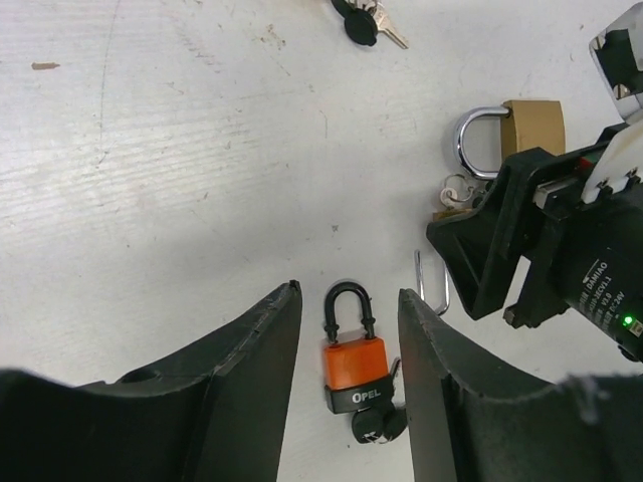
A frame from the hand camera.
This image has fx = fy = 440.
Q: How far is it from the fingertips to the key at column 384, row 29?
A: 0.224 m.
